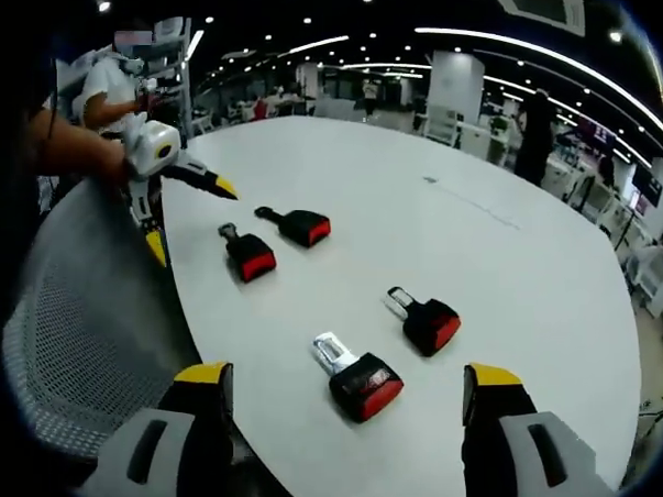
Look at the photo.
### What is the depth value of pixel [200, 262]?
A: 55.4 cm
B: 31.1 cm
C: 17.4 cm
D: 9.8 cm
B

### Estimate the distance that separates pixel [200, 262] and pixel [424, 220].
A: 11.2 cm
B: 36.8 cm
C: 24.8 cm
D: 16.7 cm
B

### Depth to pixel [332, 103], please.
A: 309.3 cm
B: 1334.9 cm
C: 642.6 cm
D: 148.9 cm
D

### Guess how far pixel [278, 186] is from the lens.
A: 49.8 cm
B: 92.9 cm
A

### Would you say pixel [372, 144] sits under 200 cm away from the camera?
A: No
B: Yes
B

### Which one's further back, pixel [319, 409] or pixel [374, 146]?
A: pixel [374, 146]
B: pixel [319, 409]
A

### Say the depth of pixel [424, 220].
A: 179.6 cm
B: 37.5 cm
C: 82.1 cm
B

### What's the spatial distance between pixel [372, 144] and pixel [319, 409]?
A: 80.7 cm
B: 56.3 cm
A

